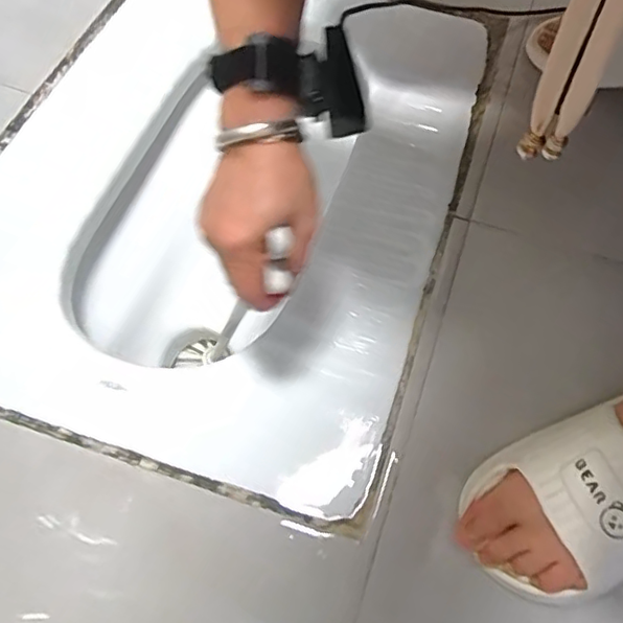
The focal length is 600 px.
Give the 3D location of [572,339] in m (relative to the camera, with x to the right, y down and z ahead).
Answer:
(0.219, 0.021, 0.485)

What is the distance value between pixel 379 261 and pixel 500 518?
22.5 cm

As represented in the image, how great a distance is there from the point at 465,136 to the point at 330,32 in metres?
0.24

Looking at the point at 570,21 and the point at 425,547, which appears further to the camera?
the point at 425,547

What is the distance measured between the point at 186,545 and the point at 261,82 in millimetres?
321

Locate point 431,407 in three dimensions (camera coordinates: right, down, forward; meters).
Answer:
(0.097, 0.071, 0.480)

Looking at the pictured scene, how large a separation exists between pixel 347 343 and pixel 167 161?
1.061 feet

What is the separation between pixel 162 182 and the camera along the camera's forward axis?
0.68 meters

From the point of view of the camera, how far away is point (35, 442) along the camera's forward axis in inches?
19.76

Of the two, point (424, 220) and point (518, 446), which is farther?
point (424, 220)

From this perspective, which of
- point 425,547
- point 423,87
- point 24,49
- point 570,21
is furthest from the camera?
point 24,49

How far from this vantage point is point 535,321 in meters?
0.50

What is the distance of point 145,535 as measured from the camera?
46.6cm

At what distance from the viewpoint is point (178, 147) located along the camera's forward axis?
68.9cm

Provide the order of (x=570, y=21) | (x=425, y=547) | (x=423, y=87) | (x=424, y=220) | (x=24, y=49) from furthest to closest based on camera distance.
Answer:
(x=24, y=49) → (x=423, y=87) → (x=424, y=220) → (x=425, y=547) → (x=570, y=21)

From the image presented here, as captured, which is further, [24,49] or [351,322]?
[24,49]

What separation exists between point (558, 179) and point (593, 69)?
1.215 feet

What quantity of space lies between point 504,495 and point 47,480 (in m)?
0.33

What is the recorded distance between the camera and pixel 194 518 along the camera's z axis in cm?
47.1

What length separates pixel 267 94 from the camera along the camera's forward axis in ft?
1.16

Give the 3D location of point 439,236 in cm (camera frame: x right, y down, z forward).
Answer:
(11.9, -7.1, 53.5)

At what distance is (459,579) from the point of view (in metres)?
0.44

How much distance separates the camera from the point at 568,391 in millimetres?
465
